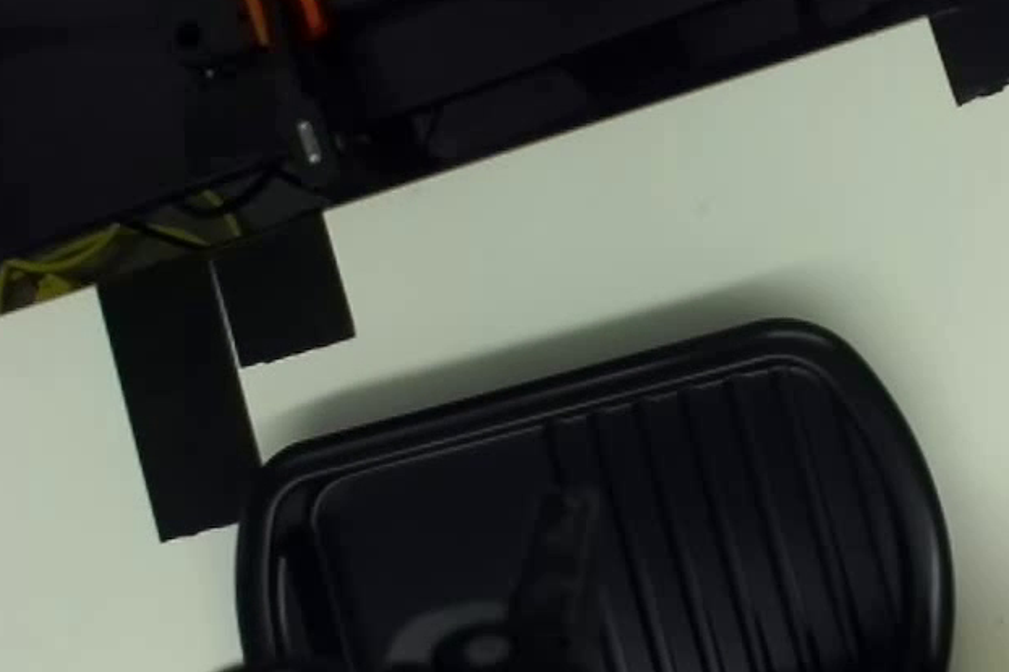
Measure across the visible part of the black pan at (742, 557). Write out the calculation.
Actual size: about 25.0 cm
Edges: (290, 445), (951, 573)
Size in pixels = sqrt((951 - 290)^2 + (573 - 445)^2) = 673 px
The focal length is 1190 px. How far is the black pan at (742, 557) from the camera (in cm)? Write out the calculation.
Depth = focal length * actual size / size in pixels = 1190 * 25.0 / 673 = 44.2 cm
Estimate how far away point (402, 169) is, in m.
0.525
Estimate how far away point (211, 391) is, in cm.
48.2
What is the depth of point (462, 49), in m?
0.508
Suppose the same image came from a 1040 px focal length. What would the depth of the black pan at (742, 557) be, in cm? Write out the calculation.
Depth = focal length * actual size / size in pixels = 1040 * 25.0 / 673 = 38.6 cm
